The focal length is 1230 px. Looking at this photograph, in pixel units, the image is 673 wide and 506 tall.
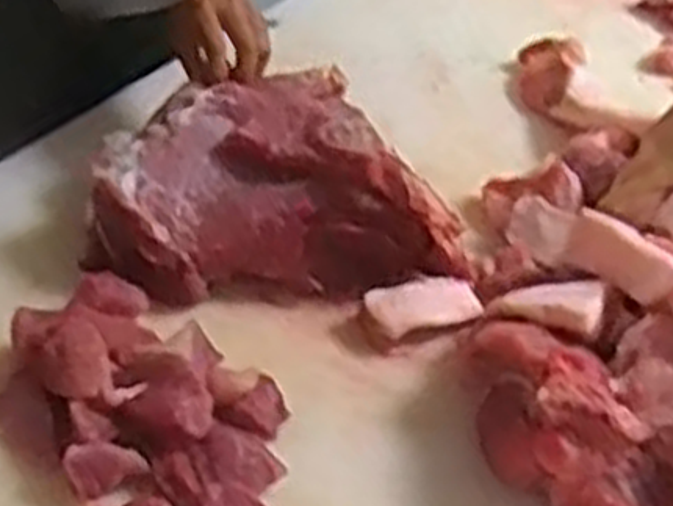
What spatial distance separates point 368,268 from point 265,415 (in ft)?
0.470

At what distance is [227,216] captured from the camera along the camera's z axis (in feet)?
2.739

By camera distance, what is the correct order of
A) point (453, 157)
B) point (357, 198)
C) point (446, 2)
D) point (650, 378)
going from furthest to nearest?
point (446, 2), point (453, 157), point (357, 198), point (650, 378)

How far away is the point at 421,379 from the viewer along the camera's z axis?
814 millimetres

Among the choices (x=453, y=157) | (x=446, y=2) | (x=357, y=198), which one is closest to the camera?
(x=357, y=198)

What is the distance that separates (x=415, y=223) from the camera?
824 millimetres

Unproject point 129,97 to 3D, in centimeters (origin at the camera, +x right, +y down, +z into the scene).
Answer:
(-17.6, -13.1, 102.9)

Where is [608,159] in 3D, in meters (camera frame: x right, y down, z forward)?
(0.197, -0.069, 0.902)

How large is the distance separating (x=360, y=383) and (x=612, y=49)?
1.594 feet

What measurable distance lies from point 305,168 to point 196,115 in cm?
10.0

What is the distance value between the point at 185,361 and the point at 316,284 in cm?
14.8

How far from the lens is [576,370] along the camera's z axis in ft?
2.330

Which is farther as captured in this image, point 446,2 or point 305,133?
point 446,2

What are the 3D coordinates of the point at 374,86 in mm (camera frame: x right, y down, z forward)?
(33, -145, 1066)

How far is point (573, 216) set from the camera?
0.884 metres

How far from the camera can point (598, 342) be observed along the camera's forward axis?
795 mm

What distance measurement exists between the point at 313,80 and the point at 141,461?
34.1 cm

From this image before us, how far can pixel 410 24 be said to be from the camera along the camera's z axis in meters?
1.211

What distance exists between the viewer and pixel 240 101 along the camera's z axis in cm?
87.9

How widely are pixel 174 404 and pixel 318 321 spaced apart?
0.488ft

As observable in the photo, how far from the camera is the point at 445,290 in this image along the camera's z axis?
2.755 ft

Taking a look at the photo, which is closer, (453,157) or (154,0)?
(154,0)
